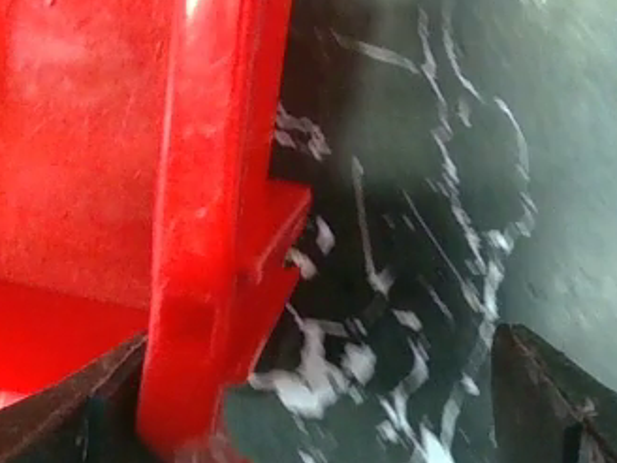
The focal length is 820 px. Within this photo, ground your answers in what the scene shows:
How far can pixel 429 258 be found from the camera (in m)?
0.178

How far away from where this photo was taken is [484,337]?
180 mm

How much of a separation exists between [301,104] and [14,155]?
0.065m

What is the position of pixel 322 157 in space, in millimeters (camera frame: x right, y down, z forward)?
(4, -16, 176)

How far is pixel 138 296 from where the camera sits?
187 mm

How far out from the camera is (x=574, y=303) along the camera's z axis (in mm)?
175

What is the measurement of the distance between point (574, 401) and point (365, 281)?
0.086m

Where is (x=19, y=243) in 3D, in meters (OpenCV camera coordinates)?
(-0.064, 0.003, 0.189)

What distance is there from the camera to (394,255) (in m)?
0.179

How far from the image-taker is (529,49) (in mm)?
164

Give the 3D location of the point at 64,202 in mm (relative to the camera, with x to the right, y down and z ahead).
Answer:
(-53, -6, 186)

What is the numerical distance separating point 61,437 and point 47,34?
11.1cm

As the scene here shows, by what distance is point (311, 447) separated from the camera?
19.3cm

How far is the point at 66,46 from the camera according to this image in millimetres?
178

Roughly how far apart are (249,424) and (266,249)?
72 millimetres

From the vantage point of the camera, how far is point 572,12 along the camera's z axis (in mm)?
160

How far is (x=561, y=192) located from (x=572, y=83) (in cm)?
2.3
